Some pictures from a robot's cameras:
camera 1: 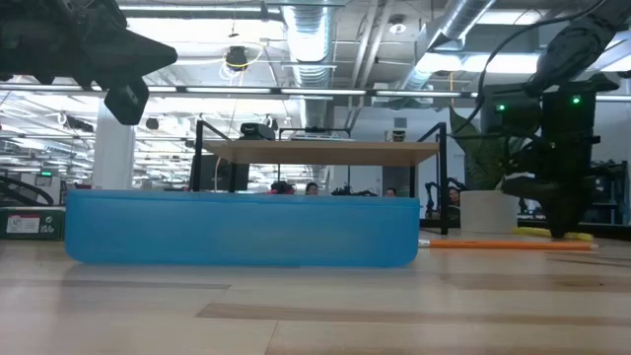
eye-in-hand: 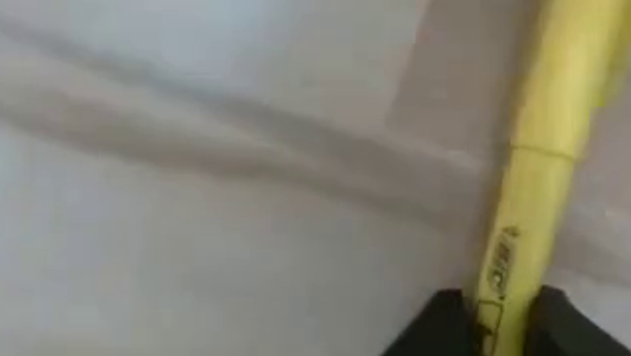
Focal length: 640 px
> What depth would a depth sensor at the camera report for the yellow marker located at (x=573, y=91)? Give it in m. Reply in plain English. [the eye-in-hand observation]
Maybe 0.082 m.
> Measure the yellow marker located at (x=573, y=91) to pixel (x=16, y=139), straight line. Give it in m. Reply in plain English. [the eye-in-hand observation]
It comes to 0.073 m.
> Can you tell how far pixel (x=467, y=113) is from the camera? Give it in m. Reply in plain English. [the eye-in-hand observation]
I'd say 0.091 m.
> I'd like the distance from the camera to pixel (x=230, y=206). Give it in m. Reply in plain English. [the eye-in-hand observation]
0.092 m, roughly.
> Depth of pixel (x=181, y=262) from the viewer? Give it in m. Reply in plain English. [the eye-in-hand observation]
It's roughly 0.092 m from the lens.
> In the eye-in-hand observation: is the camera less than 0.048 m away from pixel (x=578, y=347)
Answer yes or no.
No
